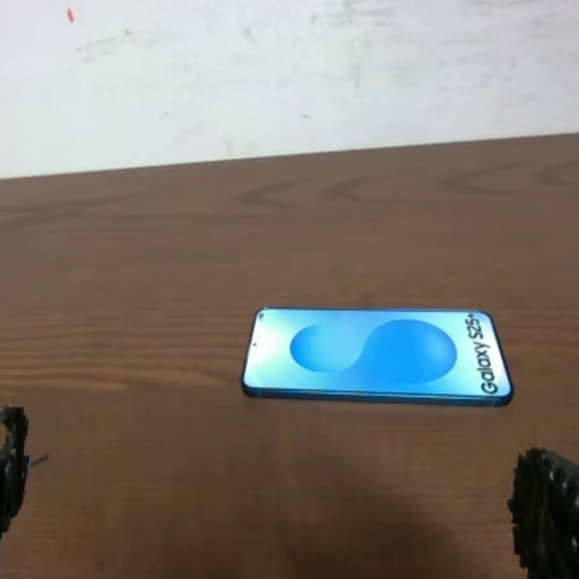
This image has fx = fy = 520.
How far are the pincers' tips from the phone at [356, 354] in cm? Number only.

24.1

